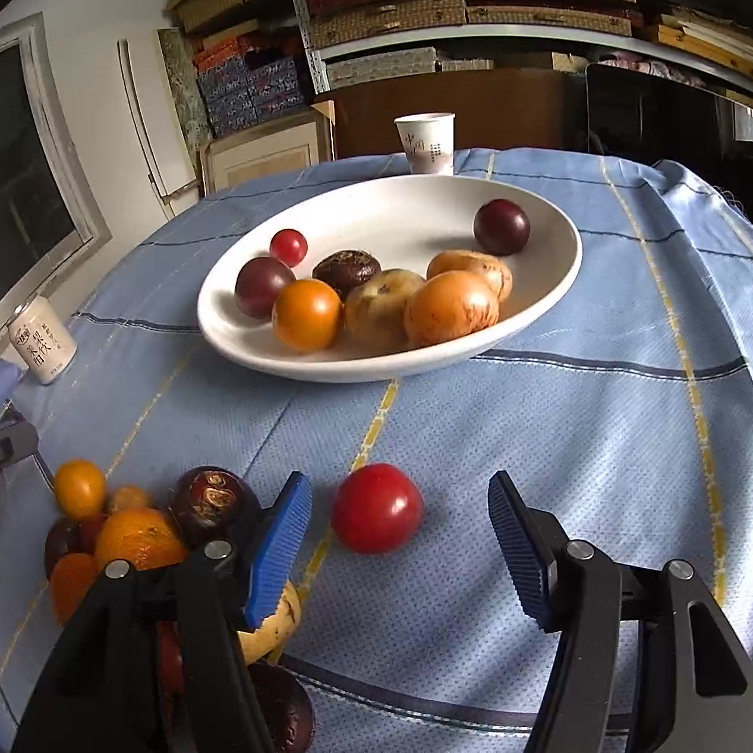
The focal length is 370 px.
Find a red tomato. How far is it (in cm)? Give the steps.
Position in the image: (377, 506)
Endpoints: (345, 479), (406, 543)
Apparent span = √((406 − 345)² + (543 − 479)²) = 88 px
True span ≈ 3.0 cm
Depth = focal length × true span / apparent span = 370 × 3.0 / 88 = 12.6 cm
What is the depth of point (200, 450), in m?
0.172
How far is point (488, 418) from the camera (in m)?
0.160
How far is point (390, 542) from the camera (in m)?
0.115
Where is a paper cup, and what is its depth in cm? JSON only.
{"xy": [426, 140], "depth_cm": 35.3}
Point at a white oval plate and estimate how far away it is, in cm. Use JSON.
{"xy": [399, 217], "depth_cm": 30.2}
